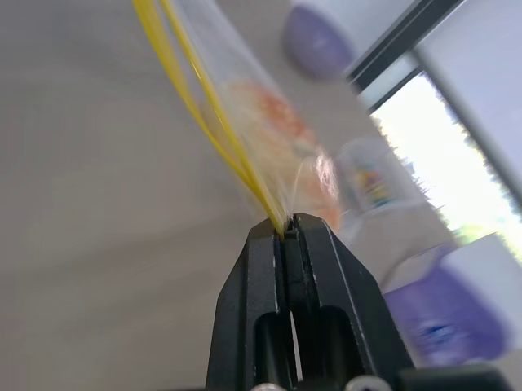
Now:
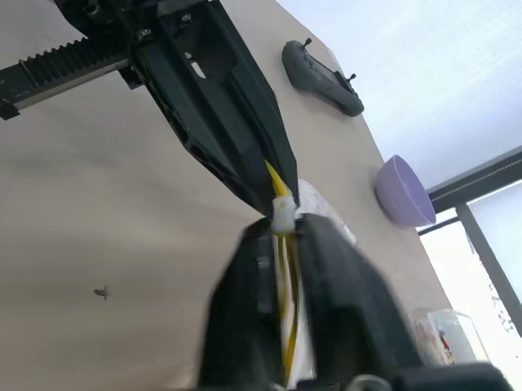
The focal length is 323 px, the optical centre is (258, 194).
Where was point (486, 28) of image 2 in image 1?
out of view
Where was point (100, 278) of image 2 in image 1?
out of view
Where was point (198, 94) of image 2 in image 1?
out of view
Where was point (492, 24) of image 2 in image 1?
out of view
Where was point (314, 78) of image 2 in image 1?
out of view
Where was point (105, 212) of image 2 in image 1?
out of view
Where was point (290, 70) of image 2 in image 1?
out of view
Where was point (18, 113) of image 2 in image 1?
out of view
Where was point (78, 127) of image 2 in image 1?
out of view
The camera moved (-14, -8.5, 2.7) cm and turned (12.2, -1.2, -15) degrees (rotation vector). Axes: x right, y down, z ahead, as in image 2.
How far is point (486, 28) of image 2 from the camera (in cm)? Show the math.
In image 1: out of view, so can't triangulate
Estimated depth ~ 68.3 cm
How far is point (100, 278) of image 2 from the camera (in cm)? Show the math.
In image 1: out of view, so can't triangulate
Estimated depth ~ 15.9 cm
